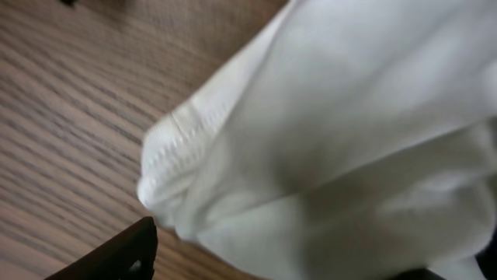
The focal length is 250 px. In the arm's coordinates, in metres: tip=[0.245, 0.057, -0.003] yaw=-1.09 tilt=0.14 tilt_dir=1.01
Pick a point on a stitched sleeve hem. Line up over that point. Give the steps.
Stitched sleeve hem: at (175, 144)
Spot straight below the gripper: (248, 212)
Gap right in the picture: about -0.029 m
Gap up in the picture: about 0.030 m
Picture right, in the arm's axes = (cos(yaw), sin(yaw)) = (cos(-1.09), sin(-1.09)) = (0.462, -0.887)
Picture up, in the arm's axes = (-sin(yaw), cos(yaw)) = (0.887, 0.462)
Move = gap right * picture right + gap up * picture up = -0.029 * (0.462, -0.887) + 0.030 * (0.887, 0.462) = (0.013, 0.040) m
Target = tip + move = (0.245, 0.057) + (0.013, 0.040) = (0.258, 0.097) m
Length of the move = sqrt(0.013^2 + 0.040^2) = 0.042 m
Lined up already (within 0.02 m)? 0.042 >= 0.02, so no
